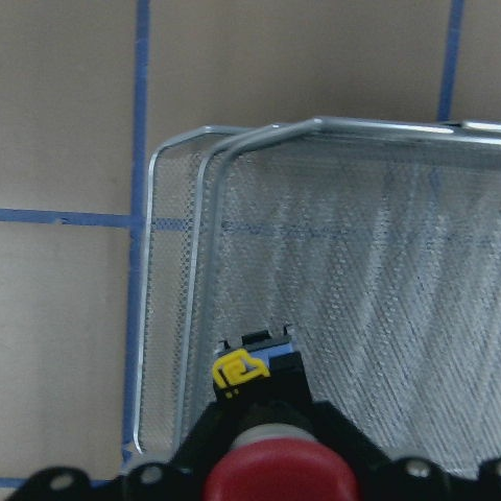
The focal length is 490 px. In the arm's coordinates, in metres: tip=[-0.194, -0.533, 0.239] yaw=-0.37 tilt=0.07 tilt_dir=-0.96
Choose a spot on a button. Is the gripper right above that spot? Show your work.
Button: at (278, 473)
Where the gripper would land: (268, 425)
Gap right in the picture ≈ -0.002 m
Gap up in the picture ≈ 0.008 m, ignoring height (the point only appears below the landing spot because of the viewpoint)
Picture right, in the arm's axes = (cos(yaw), sin(yaw)) = (cos(-0.37), sin(-0.37)) = (0.932, -0.362)
Picture up, in the arm's axes = (-sin(yaw), cos(yaw)) = (0.362, 0.932)
Move = gap right × picture right + gap up × picture up = -0.002 × (0.932, -0.362) + 0.008 × (0.362, 0.932) = (0.001, 0.008) m
Target = tip + move = (-0.194, -0.533) + (0.001, 0.008) = (-0.193, -0.525) m
Distance to move = √(0.001² + 0.008²) = 0.008 m
Lined up (within 0.02 m)? 0.008 < 0.02, so yes
